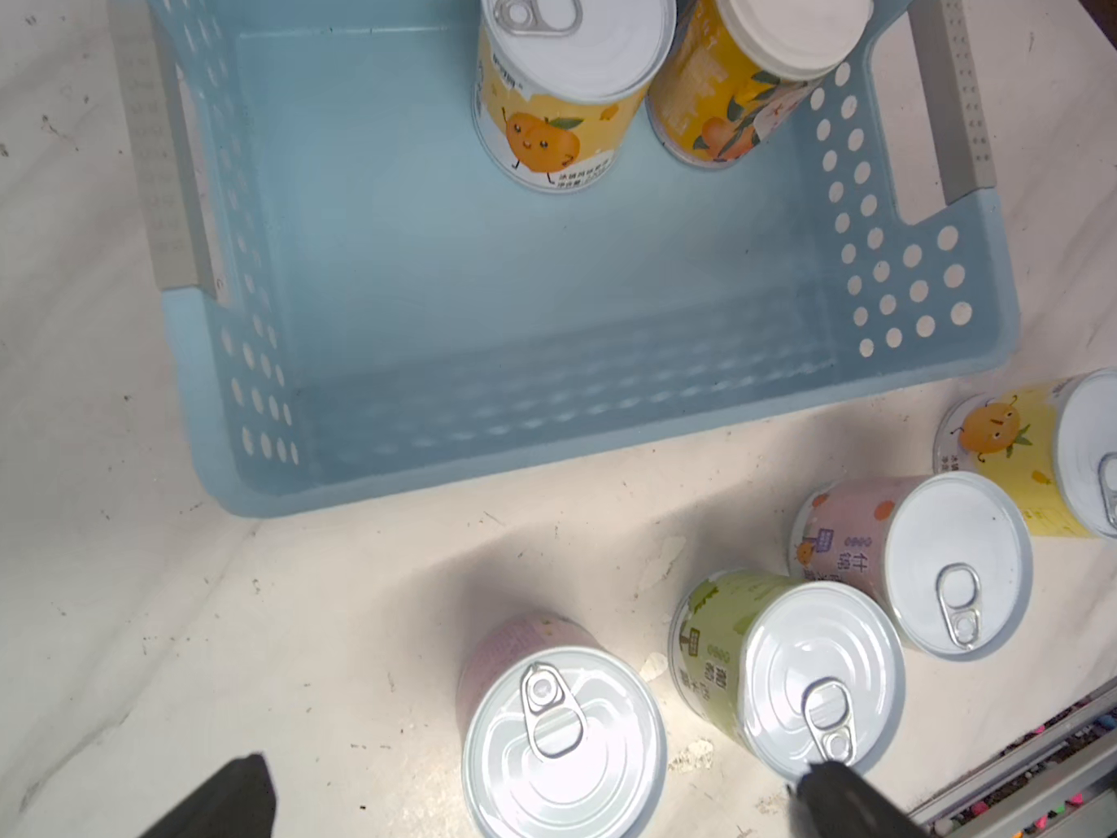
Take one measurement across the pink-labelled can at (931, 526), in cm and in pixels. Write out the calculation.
Actual span ≈ 6.6 cm
Edge pixels: (884, 608), (963, 473)
Span in the image = √((963 - 884)² + (608 - 473)²) = 156 px
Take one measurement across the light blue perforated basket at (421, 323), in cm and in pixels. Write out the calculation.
Actual span ≈ 29.7 cm
Edge pixels: (154, 265), (980, 114)
Span in the image = √((980 - 154)² + (265 - 114)²) = 840 px
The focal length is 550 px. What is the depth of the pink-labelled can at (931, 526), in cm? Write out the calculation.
Depth = focal length × actual span / span in the image = 550 × 6.6 / 156 = 23.3 cm
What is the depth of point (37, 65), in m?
0.226
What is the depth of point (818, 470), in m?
0.289
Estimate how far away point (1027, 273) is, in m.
0.323
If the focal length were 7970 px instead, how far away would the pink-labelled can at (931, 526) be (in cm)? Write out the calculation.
Depth = focal length × actual span / span in the image = 7970 × 6.6 / 156 = 337.2 cm
